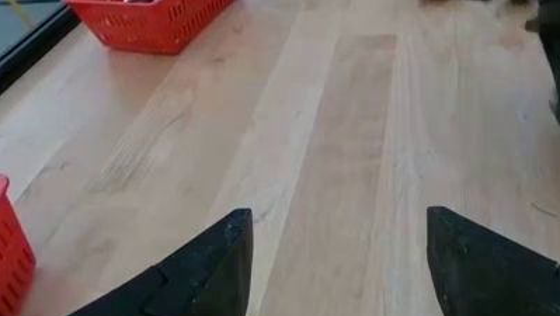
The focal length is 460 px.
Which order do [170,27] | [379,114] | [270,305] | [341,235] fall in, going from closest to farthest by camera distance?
[270,305] < [341,235] < [379,114] < [170,27]

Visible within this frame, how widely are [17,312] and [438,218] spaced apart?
0.225 metres

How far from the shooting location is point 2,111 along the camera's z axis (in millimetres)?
389

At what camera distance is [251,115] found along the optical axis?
1.049 ft

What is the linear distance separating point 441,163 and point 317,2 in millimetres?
235

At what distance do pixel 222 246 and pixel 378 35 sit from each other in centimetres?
31.6

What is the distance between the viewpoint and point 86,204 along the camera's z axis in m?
0.286

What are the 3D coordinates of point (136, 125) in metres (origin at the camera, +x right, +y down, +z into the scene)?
(-0.105, -0.024, 0.338)

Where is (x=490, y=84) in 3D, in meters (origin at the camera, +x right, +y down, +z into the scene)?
(0.140, -0.049, 0.296)

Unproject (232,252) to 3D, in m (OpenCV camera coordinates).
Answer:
(-0.009, 0.017, 0.084)

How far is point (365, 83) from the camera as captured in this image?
0.321 metres

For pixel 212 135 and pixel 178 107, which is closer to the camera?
pixel 212 135

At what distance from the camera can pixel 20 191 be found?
1.011 ft

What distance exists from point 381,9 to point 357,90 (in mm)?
120

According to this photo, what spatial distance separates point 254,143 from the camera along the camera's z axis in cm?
29.7

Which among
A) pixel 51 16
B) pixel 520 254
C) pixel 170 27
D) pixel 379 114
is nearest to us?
pixel 520 254

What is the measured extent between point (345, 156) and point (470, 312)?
0.192m

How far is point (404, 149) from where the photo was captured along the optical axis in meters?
0.268

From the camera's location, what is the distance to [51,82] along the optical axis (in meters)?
0.410

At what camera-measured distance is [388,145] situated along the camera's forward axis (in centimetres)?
27.4

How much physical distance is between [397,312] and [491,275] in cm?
13.3

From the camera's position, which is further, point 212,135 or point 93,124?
point 93,124
